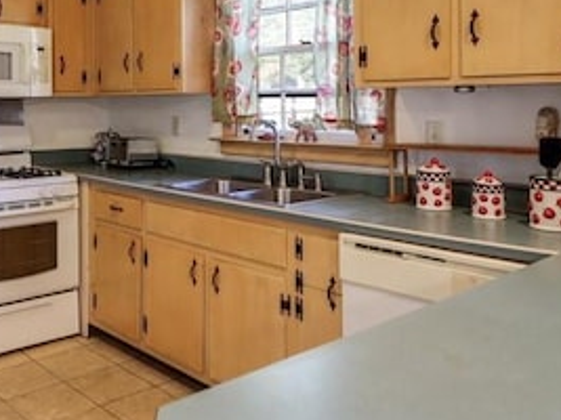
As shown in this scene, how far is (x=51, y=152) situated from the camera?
3.93m

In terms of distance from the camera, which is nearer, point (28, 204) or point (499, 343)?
point (499, 343)

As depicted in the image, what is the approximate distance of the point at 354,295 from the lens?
234 centimetres

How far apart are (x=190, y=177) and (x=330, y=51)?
1.07m

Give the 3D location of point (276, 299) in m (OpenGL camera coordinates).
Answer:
(-0.04, -0.34, -2.62)

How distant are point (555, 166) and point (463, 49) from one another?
19.1 inches

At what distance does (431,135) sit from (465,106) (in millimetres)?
183

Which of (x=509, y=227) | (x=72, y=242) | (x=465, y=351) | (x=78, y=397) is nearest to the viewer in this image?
(x=465, y=351)

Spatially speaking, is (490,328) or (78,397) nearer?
(490,328)

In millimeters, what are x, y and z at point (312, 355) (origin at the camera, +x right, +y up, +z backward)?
(40, -236, -1116)

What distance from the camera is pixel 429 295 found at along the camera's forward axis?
215 centimetres

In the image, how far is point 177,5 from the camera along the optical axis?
129 inches

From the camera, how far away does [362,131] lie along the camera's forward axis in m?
2.97

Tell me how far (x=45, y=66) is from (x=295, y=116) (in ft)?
4.94

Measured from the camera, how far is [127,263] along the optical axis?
3.26m

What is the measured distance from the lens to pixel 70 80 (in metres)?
3.70

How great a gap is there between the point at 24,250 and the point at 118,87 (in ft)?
3.76

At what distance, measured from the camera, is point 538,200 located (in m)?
2.25

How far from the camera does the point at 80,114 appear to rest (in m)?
4.11

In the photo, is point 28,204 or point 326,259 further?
point 28,204

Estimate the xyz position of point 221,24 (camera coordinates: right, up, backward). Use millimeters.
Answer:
(-332, 1039, -3403)

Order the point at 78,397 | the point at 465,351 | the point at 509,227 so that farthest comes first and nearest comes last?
the point at 78,397
the point at 509,227
the point at 465,351

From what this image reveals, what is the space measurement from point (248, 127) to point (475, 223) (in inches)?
57.0
